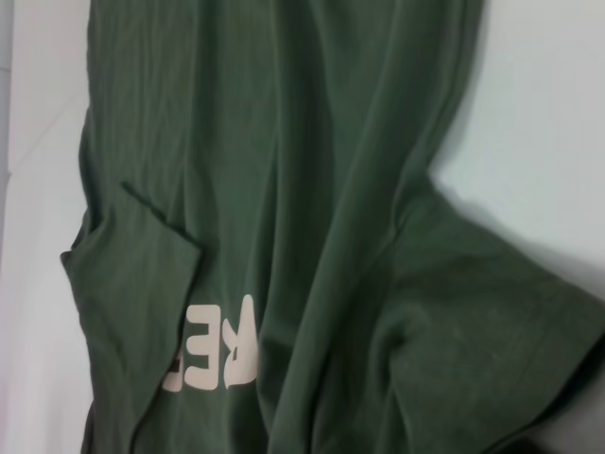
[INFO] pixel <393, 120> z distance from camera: 257 millimetres
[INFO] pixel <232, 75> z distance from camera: 387 millimetres
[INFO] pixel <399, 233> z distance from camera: 254 millimetres
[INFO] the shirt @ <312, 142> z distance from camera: 305 millimetres
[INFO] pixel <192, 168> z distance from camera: 398 millimetres
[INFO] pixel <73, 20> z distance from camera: 701 millimetres
